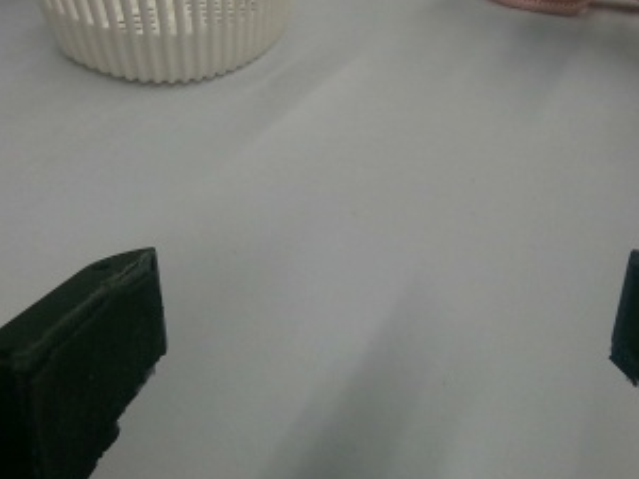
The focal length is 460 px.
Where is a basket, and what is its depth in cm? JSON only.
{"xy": [169, 30], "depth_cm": 22.9}
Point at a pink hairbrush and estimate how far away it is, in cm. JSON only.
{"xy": [546, 1], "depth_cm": 40.6}
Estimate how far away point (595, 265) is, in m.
0.226
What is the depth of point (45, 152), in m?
0.215
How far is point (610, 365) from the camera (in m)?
0.191
